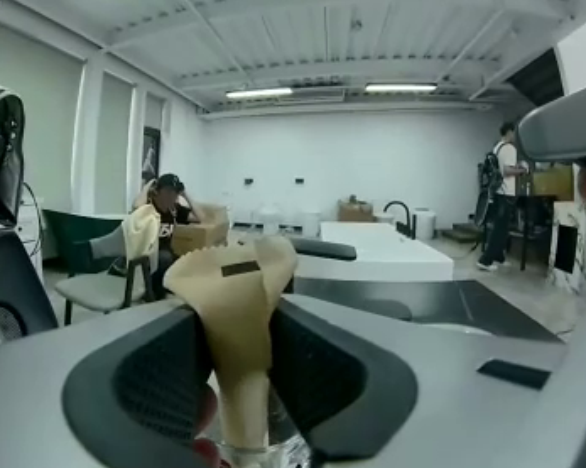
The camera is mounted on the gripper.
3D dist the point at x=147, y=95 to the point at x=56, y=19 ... 2.07m
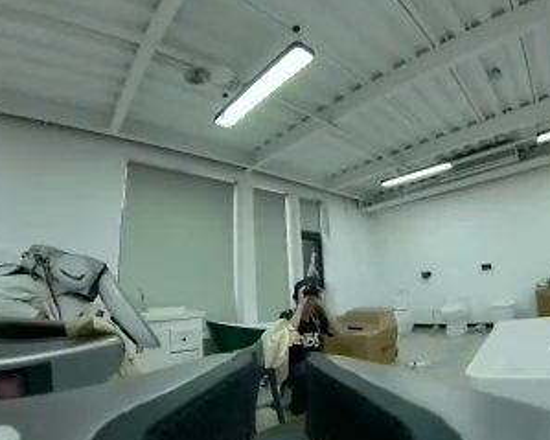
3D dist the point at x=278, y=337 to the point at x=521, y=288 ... 4.16m
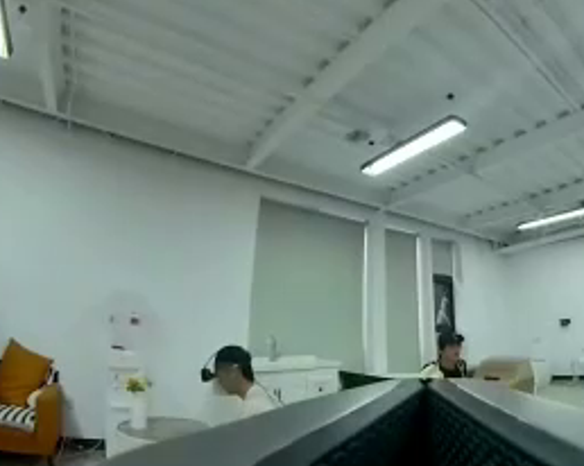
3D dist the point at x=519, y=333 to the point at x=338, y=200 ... 3.79m
